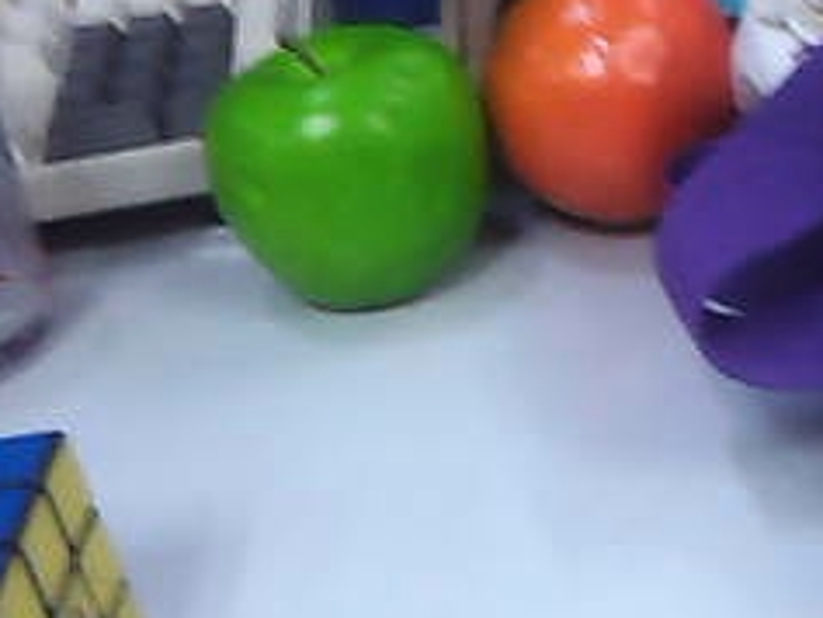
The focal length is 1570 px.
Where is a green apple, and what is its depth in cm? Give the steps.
Position in the image: (348, 133)
Edges: (345, 26), (345, 307)
Size in the image = 307 - 26 = 281 px
Actual size: about 7.9 cm
Depth = focal length * actual size / size in the image = 1570 * 7.9 / 281 = 44.1 cm
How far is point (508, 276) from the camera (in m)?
0.47
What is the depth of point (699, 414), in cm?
39.3
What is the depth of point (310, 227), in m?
0.43
